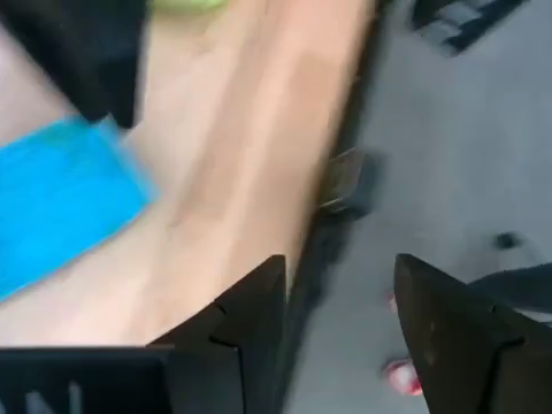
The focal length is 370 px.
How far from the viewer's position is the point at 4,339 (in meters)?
0.236

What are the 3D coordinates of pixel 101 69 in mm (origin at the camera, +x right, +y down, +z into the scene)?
(-72, -57, 161)

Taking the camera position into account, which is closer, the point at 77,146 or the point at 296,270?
the point at 77,146

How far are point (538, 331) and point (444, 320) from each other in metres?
0.017

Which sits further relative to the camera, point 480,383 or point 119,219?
point 119,219

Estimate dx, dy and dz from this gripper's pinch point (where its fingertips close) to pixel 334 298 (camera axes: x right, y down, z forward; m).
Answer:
(0.029, 0.054, 0.189)

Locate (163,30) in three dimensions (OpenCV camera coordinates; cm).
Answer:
(-9.0, -14.3, 30.9)

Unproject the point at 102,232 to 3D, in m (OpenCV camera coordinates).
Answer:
(-0.115, 0.017, 0.258)

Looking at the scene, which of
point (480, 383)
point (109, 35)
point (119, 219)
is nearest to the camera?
point (480, 383)

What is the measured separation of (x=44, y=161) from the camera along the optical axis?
256 millimetres

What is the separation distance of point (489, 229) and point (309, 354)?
133.2 centimetres

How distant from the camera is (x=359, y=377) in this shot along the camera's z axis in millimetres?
290

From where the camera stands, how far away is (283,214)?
30.4cm

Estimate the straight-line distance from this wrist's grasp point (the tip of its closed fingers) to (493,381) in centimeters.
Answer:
5.5

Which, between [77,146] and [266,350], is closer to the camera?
[266,350]

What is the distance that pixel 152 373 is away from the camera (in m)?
0.036

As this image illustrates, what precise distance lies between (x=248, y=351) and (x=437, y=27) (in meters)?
0.686

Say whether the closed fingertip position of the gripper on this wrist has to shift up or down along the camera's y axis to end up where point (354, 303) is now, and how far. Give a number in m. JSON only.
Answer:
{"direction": "down", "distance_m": 0.059}

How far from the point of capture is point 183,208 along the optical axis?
0.928 feet

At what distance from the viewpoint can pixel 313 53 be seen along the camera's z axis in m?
0.346

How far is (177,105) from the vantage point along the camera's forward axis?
299 mm

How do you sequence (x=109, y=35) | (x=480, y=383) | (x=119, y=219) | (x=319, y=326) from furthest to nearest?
(x=319, y=326) > (x=119, y=219) > (x=109, y=35) > (x=480, y=383)

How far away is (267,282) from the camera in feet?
0.280

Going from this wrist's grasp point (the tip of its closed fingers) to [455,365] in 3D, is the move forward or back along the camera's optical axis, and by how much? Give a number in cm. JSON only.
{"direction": "back", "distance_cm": 4.0}

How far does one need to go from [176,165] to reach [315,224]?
118 mm

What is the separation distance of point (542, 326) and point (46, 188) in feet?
0.913

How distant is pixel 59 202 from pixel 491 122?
5.467ft
